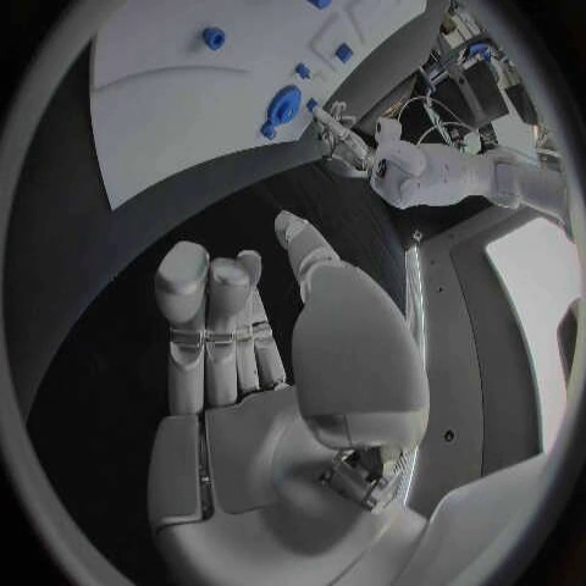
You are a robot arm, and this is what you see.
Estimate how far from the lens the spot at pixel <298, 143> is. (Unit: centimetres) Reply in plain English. Measured from the camera, the spot at pixel <298, 143> is 37.5 cm away.
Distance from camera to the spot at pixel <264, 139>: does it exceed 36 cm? No
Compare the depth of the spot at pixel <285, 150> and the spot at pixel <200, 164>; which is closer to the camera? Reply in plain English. Weighing the spot at pixel <285, 150> against the spot at pixel <200, 164> for camera distance, the nearer is the spot at pixel <200, 164>.
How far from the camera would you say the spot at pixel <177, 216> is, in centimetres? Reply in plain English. From the lens, the spot at pixel <177, 216> is about 23.2 cm away.
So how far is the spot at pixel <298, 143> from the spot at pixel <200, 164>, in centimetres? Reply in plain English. The spot at pixel <298, 143> and the spot at pixel <200, 164> sit about 30.2 cm from each other.
